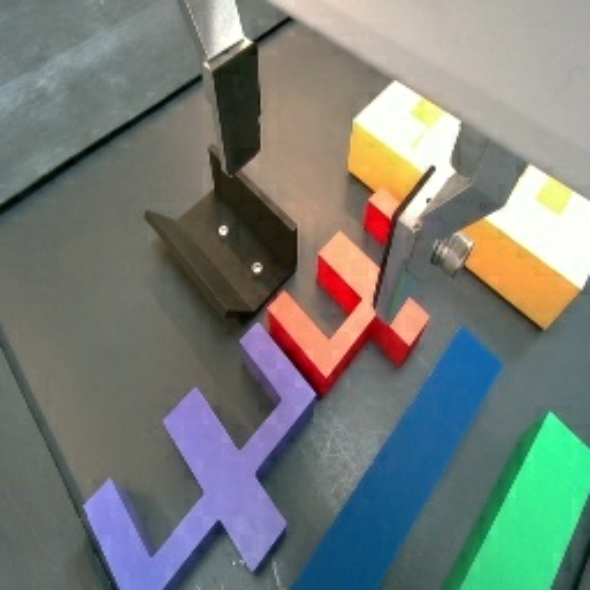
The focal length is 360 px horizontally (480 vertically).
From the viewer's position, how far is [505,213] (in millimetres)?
314

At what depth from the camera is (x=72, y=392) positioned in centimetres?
30.3

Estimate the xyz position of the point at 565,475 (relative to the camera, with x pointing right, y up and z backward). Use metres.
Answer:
(0.185, -0.091, -0.238)

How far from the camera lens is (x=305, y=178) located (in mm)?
411

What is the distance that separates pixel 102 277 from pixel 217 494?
0.689 feet

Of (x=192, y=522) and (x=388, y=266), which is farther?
(x=192, y=522)

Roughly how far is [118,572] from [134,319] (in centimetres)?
16.3

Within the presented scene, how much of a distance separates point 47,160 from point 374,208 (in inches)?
14.45

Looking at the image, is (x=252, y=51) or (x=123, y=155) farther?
(x=123, y=155)

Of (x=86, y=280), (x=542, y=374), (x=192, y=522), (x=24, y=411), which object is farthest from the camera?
(x=86, y=280)

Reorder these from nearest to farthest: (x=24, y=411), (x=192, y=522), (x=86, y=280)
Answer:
(x=192, y=522)
(x=24, y=411)
(x=86, y=280)

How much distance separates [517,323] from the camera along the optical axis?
0.329m

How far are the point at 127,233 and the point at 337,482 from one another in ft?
0.915

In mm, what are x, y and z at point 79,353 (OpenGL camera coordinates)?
(-186, -40, -318)

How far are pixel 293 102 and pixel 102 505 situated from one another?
40.0 cm

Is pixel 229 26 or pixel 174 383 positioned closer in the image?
pixel 229 26

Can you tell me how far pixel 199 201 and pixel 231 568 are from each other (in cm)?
26.5

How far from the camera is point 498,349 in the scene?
12.51 inches

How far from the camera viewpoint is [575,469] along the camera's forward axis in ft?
0.786

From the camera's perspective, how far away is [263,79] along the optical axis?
0.495 m

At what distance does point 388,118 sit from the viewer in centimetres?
37.1

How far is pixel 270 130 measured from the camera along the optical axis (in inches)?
17.65

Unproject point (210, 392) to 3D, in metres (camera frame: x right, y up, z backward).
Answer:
(-0.065, -0.062, -0.302)
